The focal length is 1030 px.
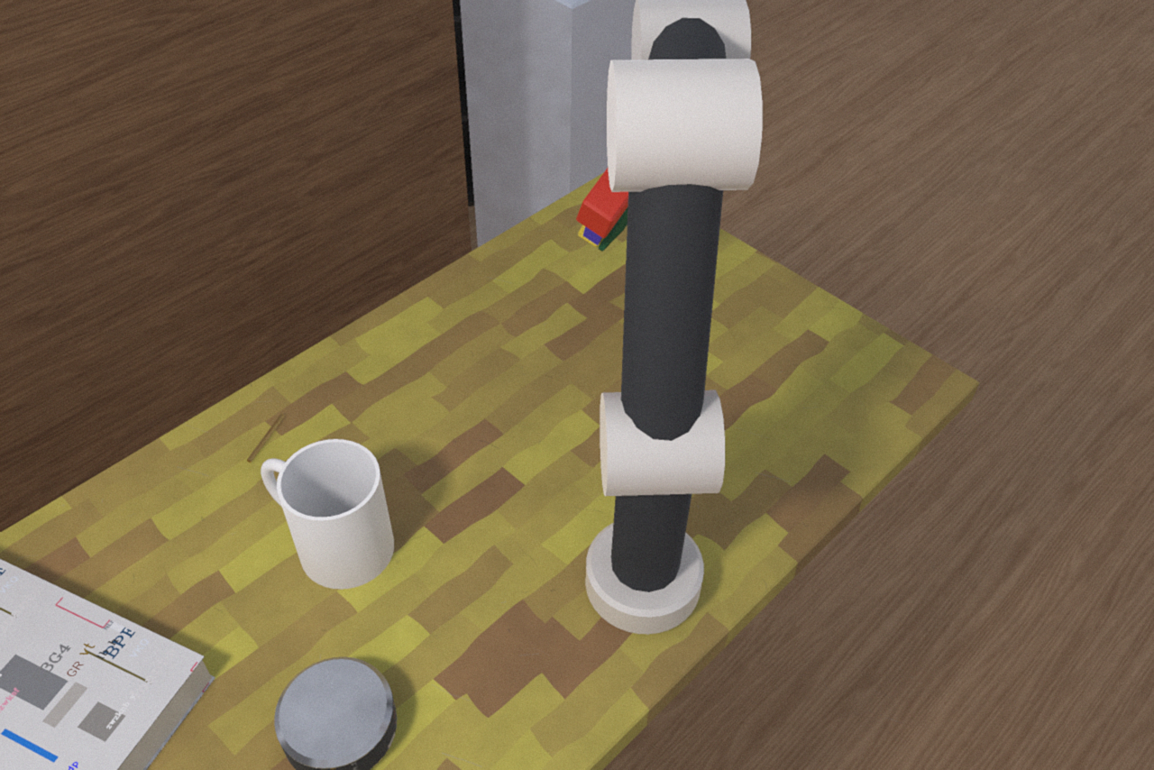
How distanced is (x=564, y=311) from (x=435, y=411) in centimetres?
18.6

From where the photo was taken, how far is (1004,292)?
232.5 cm

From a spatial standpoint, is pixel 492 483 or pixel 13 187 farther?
pixel 13 187

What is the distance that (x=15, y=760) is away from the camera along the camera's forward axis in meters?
0.716

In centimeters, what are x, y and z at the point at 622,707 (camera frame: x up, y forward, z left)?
(-24.6, 78.6, -3.5)

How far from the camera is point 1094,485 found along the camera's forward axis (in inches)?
77.18

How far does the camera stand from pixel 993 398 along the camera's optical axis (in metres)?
2.106

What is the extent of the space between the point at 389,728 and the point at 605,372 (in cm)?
41.5

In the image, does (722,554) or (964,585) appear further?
(964,585)

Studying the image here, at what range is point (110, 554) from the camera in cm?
87.1

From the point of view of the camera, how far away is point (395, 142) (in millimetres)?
1401

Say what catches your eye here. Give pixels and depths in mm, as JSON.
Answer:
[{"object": "can", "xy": [336, 716], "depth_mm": 741}]

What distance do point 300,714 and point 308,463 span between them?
19.9 centimetres

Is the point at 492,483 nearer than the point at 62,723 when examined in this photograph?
No

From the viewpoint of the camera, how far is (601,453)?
73.7 cm

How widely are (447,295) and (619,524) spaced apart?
0.416 m

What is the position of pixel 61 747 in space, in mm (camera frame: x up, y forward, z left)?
(-255, 722, 362)

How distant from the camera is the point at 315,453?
83.4 cm
